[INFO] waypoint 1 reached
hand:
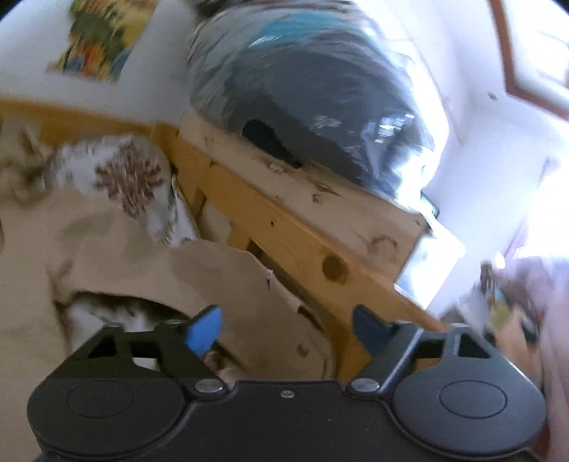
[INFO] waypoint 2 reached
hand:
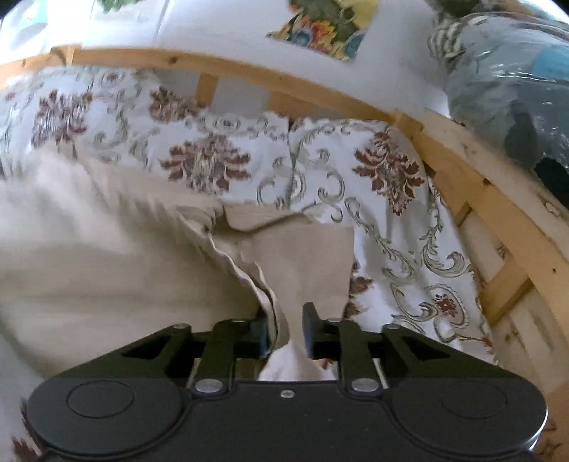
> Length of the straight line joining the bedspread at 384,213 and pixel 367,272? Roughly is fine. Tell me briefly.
Somewhere around 15 cm.
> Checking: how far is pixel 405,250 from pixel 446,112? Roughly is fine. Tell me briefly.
I get 55 cm.
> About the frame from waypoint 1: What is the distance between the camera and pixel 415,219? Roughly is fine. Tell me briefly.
Roughly 23 cm.
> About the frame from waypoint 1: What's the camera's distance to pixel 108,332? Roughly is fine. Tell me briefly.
8 cm, roughly.
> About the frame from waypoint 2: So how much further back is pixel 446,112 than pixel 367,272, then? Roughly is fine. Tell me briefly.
Pixel 446,112 sits 32 cm further back.
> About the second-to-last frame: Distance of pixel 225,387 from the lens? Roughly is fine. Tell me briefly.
Estimated at 6 cm.
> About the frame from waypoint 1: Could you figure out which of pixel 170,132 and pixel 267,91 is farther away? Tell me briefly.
Farther: pixel 170,132
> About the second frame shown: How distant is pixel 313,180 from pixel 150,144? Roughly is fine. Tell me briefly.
They're about 31 cm apart.
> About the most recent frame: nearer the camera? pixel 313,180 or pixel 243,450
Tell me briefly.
Pixel 243,450 is nearer.
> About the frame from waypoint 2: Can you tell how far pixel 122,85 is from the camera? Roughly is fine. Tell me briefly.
47 cm.
